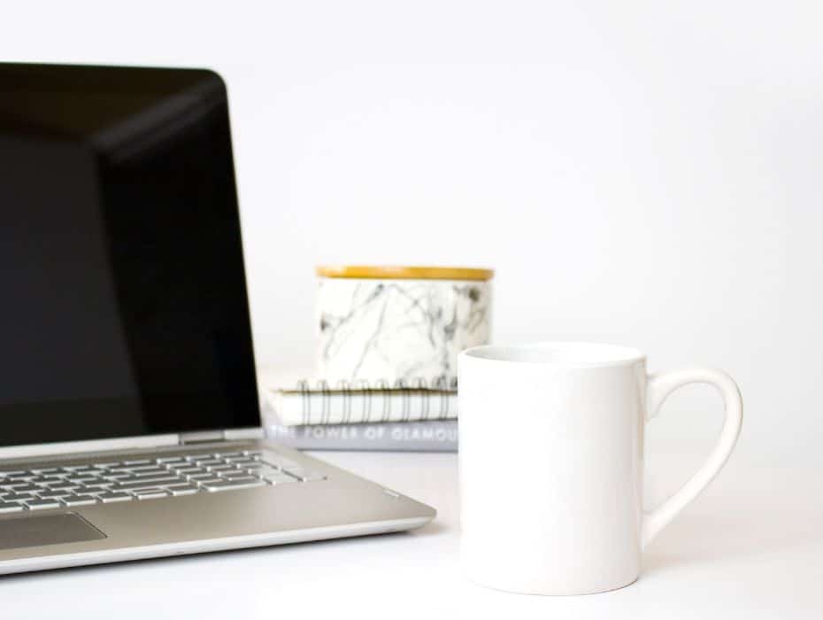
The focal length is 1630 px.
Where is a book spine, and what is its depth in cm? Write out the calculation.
Pixel: (369, 436)
Edges: (268, 436), (456, 436)
Span in pixels = 456 − 268 = 188 px
Real span ≈ 11.7 cm
Distance = focal length × real span / span in pixels = 1630 × 11.7 / 188 = 101.4 cm
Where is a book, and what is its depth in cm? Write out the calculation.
Pixel: (360, 403)
Edges: (270, 403), (456, 403)
Span in pixels = 456 − 270 = 186 px
Real span ≈ 11.5 cm
Distance = focal length × real span / span in pixels = 1630 × 11.5 / 186 = 100.8 cm
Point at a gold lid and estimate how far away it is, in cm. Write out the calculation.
Pixel: (403, 272)
Edges: (317, 270), (494, 274)
Span in pixels = √((494 − 317)² + (274 − 270)²) = 177 px
Real span ≈ 11.3 cm
Distance = focal length × real span / span in pixels = 1630 × 11.3 / 177 = 104.1 cm
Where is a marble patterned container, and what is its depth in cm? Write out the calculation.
Pixel: (398, 323)
Edges: (319, 332), (490, 311)
Span in pixels = √((490 − 319)² + (332 − 311)²) = 172 px
Real span ≈ 11.0 cm
Distance = focal length × real span / span in pixels = 1630 × 11.0 / 172 = 104.2 cm
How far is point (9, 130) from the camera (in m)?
0.925
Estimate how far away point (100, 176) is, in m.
0.947
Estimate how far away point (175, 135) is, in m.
0.962
